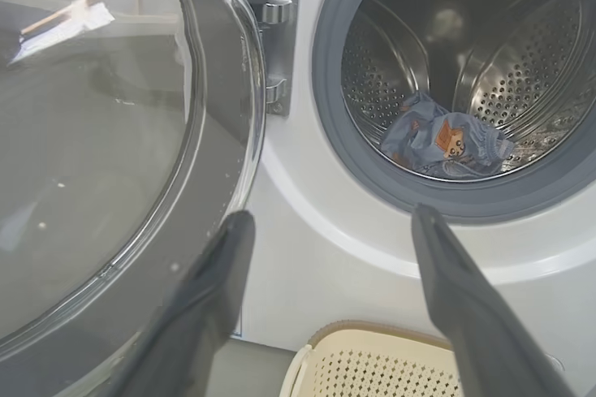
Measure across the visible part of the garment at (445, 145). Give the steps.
Real span ~ 15.0 cm
Opposite edges: (395, 121), (498, 170)
Span in pixels = sqrt((498 - 395)**2 + (170 - 121)**2) = 114 px
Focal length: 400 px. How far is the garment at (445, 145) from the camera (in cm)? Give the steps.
Distance = focal length * real span / span in pixels = 400 * 15.0 / 114 = 52.6 cm
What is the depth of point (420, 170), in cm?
51.9
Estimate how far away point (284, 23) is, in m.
0.356
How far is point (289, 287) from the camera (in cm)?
52.2
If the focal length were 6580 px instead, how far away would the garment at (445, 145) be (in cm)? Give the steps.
Distance = focal length * real span / span in pixels = 6580 * 15.0 / 114 = 865.8 cm
